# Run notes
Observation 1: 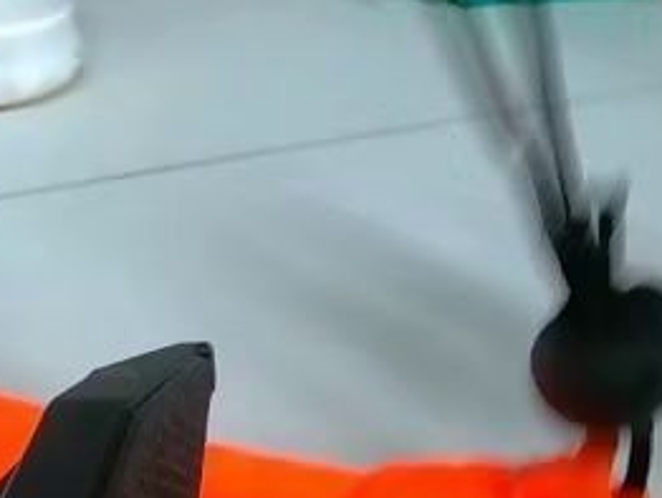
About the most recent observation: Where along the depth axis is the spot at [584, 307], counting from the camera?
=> Somewhere near 13.0 centimetres.
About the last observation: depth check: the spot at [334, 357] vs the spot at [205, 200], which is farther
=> The spot at [205, 200], by depth.
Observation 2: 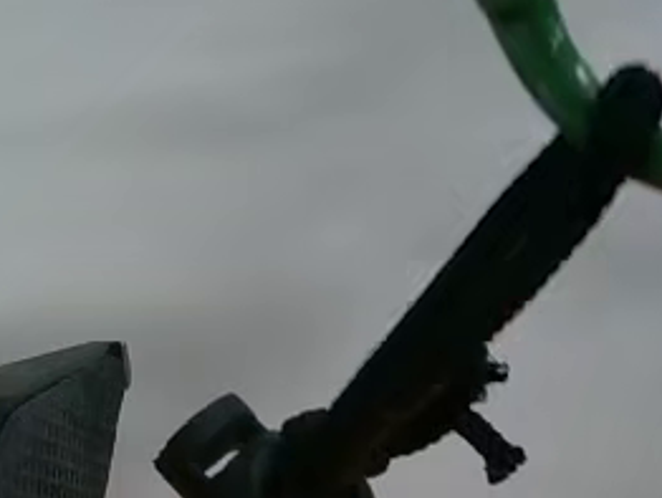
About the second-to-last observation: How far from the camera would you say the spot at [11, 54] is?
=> Maybe 31.7 centimetres.
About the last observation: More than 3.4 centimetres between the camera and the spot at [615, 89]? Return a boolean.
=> true
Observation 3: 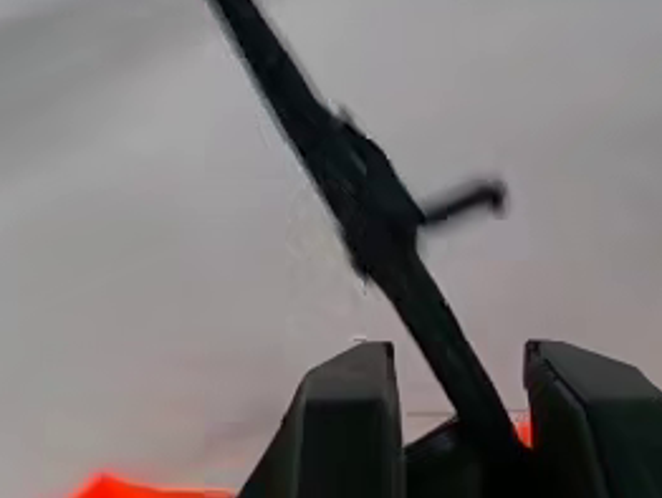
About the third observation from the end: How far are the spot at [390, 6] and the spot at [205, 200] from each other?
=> Around 23.1 centimetres, point to point.
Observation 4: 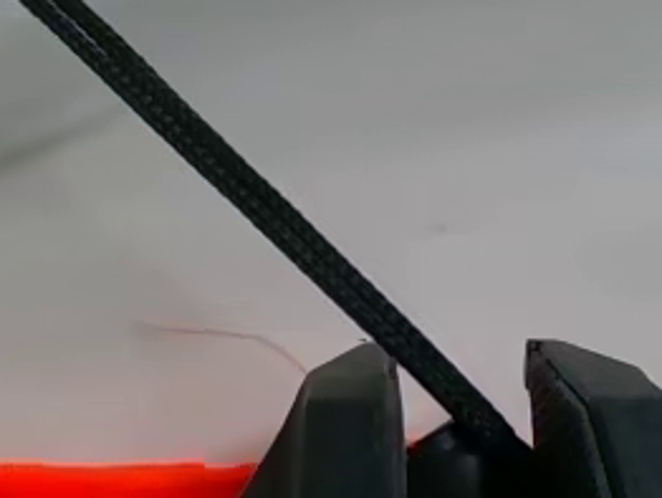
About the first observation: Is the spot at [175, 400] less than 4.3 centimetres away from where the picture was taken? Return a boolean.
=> false
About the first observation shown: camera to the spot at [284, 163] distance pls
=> 30.6 centimetres.
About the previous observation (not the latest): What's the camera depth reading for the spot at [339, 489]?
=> The camera is 7.1 centimetres from the spot at [339, 489].
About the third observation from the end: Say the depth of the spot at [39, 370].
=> The camera is 9.1 centimetres from the spot at [39, 370].
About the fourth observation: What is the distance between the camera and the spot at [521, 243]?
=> Somewhere near 12.0 centimetres.
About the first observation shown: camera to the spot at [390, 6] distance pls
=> Its depth is about 47.6 centimetres.
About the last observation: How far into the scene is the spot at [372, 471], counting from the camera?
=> 7.3 centimetres, roughly.
